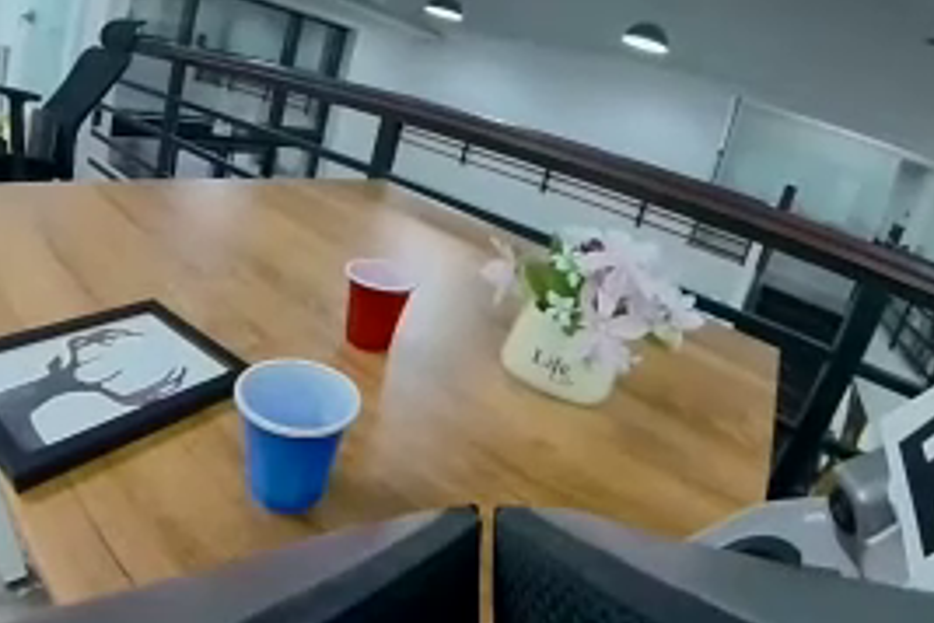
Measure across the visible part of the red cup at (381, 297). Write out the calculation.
Real size ≈ 9.5 cm
Opposite edges: (381, 260), (381, 351)
Size in pixels = 351 − 260 = 91 px
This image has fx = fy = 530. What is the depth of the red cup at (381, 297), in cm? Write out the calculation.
Distance = focal length × real size / size in pixels = 530 × 9.5 / 91 = 55.3 cm
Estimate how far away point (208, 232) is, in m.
0.70
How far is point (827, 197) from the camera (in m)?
5.16
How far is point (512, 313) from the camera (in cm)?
74.2
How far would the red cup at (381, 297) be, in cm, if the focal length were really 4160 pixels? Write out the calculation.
Distance = focal length × real size / size in pixels = 4160 × 9.5 / 91 = 434.3 cm
